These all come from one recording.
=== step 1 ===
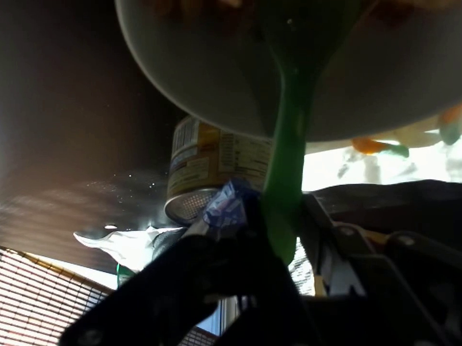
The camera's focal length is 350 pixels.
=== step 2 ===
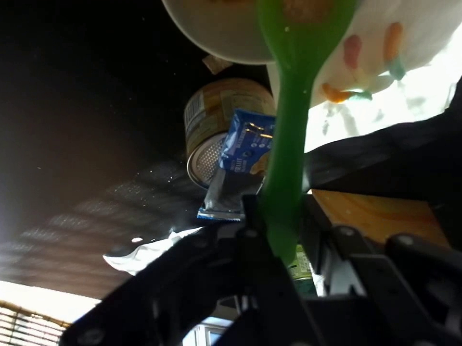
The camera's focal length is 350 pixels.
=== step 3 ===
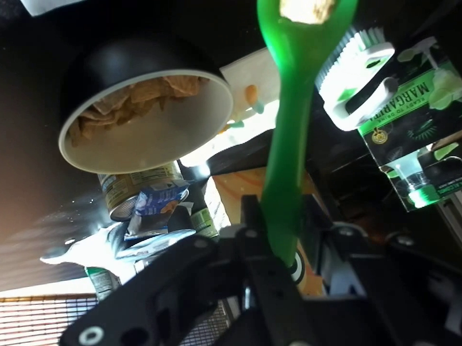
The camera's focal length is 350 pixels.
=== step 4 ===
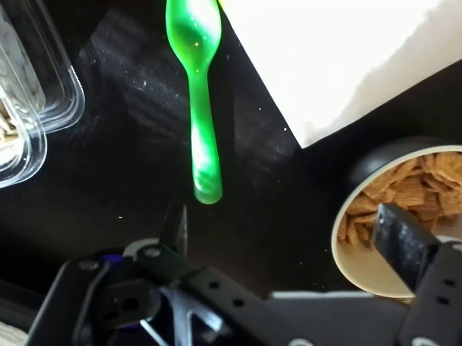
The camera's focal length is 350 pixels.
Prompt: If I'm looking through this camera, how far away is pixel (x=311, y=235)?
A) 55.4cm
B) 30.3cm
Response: B)

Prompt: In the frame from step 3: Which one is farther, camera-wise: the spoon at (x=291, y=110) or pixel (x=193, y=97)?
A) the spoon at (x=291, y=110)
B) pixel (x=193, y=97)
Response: B)

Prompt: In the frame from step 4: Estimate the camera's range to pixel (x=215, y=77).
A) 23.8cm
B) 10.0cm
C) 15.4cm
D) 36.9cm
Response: A)

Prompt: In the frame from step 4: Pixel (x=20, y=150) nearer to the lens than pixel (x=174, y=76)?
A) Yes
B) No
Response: A)

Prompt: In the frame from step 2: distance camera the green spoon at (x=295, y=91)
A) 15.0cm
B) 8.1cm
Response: A)

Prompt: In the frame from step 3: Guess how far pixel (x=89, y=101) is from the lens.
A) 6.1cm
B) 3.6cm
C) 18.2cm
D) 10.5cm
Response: C)

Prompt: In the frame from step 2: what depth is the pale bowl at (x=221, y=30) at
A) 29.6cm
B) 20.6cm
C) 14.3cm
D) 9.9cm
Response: B)

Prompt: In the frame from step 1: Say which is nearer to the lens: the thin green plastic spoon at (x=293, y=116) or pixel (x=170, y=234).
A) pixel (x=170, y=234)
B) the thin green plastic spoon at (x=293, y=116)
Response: B)

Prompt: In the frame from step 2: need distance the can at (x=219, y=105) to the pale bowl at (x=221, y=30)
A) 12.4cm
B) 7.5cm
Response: B)

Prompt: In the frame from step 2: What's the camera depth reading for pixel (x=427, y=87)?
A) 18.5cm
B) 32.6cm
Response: B)

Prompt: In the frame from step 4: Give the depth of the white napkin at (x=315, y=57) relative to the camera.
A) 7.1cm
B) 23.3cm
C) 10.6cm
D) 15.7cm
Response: B)

